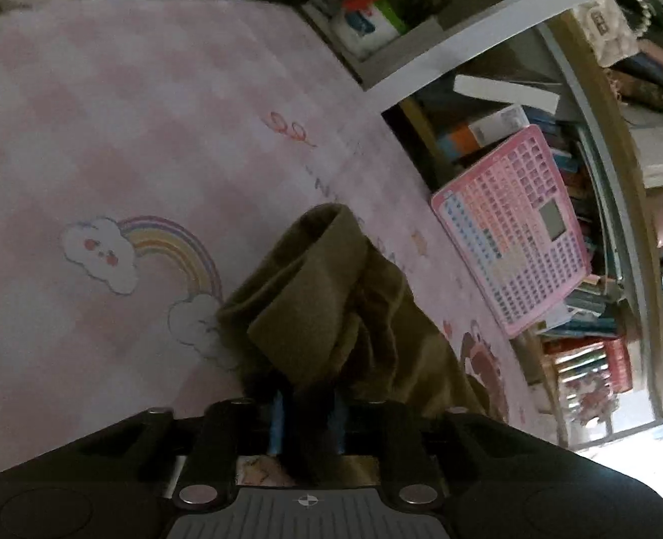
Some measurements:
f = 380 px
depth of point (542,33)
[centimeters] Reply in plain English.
Its depth is about 45.5cm.
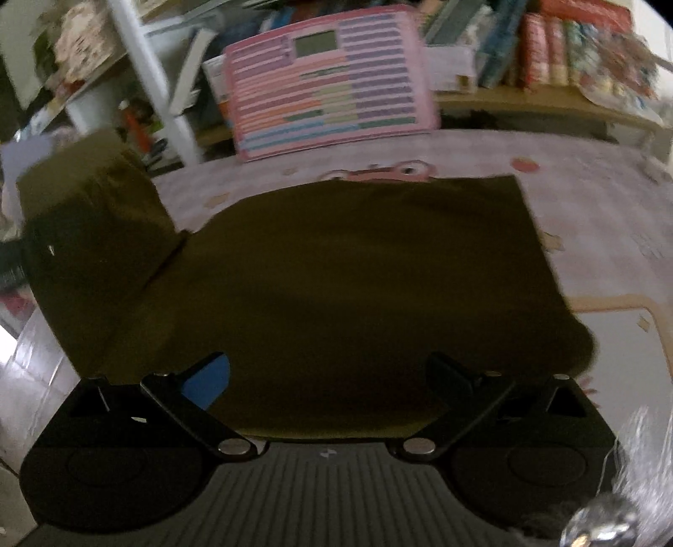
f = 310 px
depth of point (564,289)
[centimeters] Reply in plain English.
Its depth is about 18.5cm.
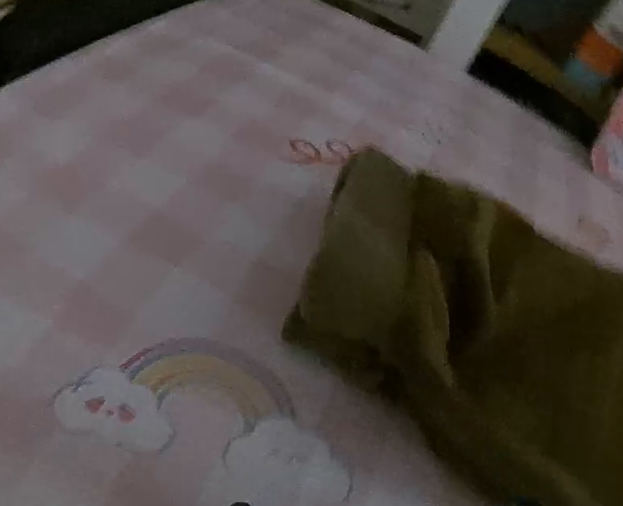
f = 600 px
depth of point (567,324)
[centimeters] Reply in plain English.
Its depth is about 24.0cm.
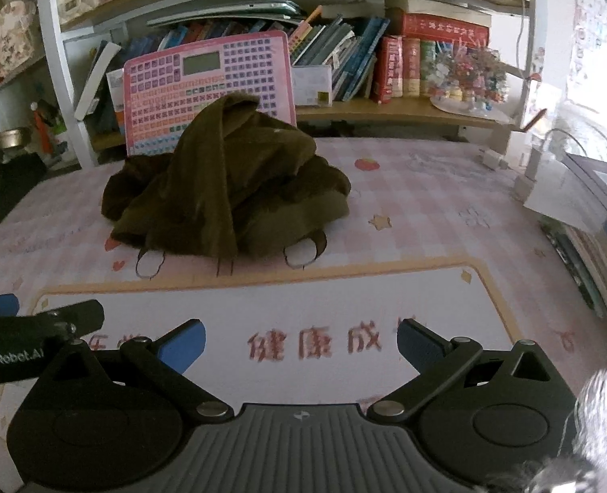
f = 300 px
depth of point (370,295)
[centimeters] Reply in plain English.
Its depth is about 25.0cm.
